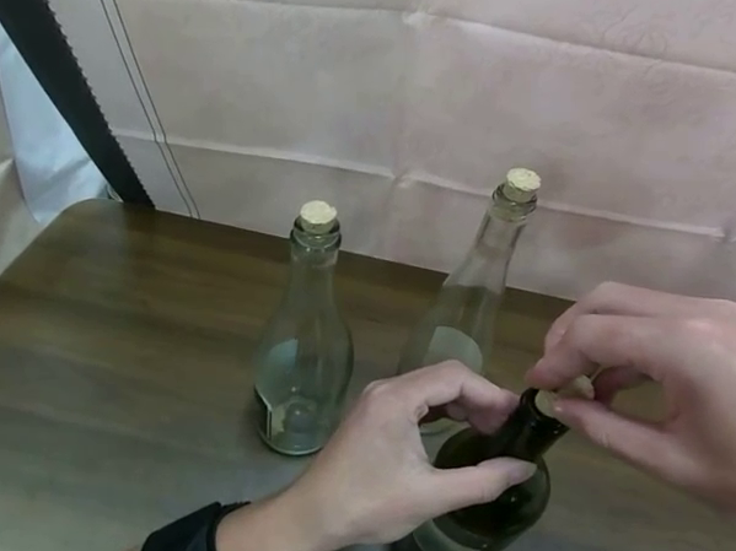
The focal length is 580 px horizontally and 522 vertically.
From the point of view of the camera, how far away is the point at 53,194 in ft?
2.317

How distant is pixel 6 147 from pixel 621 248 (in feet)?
2.149

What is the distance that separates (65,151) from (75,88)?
147mm

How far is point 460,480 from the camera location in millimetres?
310

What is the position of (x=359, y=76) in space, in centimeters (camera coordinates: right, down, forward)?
(-0.7, -19.5, 50.1)

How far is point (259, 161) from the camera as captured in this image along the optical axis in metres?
0.623

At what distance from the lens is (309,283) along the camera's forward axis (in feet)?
1.284

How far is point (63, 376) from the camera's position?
0.589m

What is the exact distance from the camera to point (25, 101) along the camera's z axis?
22.58 inches

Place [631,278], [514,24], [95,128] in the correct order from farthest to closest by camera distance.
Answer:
1. [631,278]
2. [95,128]
3. [514,24]

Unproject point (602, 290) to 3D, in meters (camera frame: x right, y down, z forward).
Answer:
(0.105, 0.007, 0.259)

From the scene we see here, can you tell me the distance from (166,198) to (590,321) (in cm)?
61.4

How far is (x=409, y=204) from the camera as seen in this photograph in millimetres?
639

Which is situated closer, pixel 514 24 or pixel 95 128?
pixel 514 24

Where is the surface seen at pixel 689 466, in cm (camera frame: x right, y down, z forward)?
(11.4, 7.5, 21.1)

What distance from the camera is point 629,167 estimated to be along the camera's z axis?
52.2 cm

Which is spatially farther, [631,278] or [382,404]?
[631,278]

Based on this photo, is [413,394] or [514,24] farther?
[514,24]

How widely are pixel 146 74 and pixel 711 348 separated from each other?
0.509 meters

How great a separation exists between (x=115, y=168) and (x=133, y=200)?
0.079 meters

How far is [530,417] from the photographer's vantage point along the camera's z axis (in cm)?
29.8

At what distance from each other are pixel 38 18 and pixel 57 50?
0.034 metres

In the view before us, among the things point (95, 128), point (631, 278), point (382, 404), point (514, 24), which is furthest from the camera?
point (631, 278)
